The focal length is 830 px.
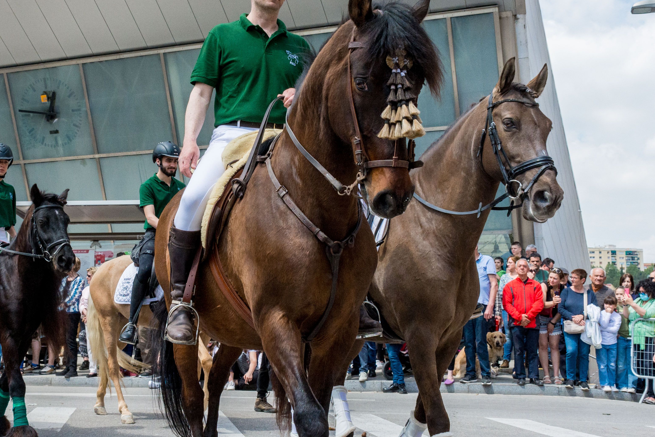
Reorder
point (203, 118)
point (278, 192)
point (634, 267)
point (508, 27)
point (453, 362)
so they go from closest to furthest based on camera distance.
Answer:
1. point (278, 192)
2. point (203, 118)
3. point (453, 362)
4. point (508, 27)
5. point (634, 267)

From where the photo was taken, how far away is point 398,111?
361cm

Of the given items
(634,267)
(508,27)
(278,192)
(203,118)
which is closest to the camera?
(278,192)

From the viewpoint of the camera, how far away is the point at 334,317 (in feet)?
13.8

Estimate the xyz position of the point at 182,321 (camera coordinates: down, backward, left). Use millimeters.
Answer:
(590, -4754, 830)

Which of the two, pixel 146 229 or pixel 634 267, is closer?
pixel 146 229

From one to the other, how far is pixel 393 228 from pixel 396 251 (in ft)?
0.71

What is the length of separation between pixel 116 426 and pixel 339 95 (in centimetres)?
630

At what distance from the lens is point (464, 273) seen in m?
5.56

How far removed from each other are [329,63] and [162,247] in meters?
2.19

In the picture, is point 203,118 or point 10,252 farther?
point 10,252

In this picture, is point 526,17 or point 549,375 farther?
point 526,17

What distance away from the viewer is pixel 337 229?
4065 millimetres

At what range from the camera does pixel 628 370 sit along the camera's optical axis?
1405 centimetres

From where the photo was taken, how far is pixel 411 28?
12.6 ft

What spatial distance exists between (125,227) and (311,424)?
2077 cm

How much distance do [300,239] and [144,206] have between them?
15.2ft

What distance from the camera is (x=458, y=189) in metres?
5.73

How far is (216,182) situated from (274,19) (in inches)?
45.5

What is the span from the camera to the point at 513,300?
559 inches

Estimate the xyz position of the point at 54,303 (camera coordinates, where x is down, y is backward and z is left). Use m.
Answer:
(0.86, -8.36, 2.76)

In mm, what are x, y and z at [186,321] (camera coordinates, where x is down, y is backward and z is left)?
(590, -4766, 813)

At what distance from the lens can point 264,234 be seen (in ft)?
13.6
